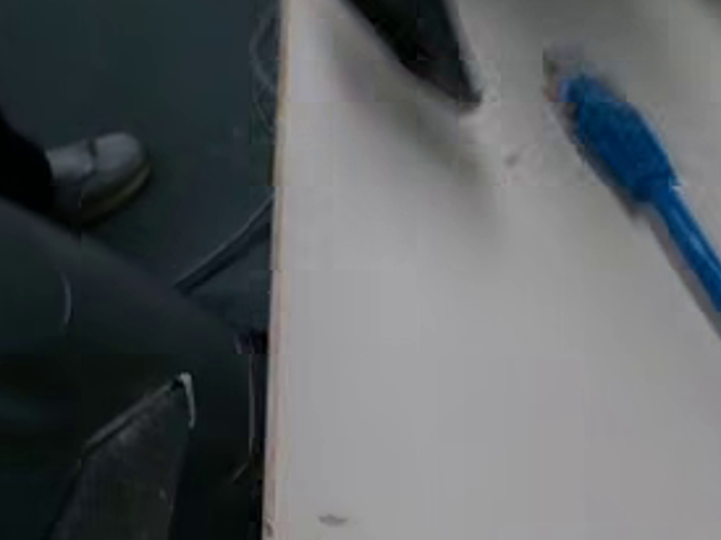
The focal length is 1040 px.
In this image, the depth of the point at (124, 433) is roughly 90 mm.
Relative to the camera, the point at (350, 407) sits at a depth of 180 mm.
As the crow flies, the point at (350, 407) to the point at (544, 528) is 39 mm.
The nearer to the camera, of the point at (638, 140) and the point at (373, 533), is the point at (373, 533).
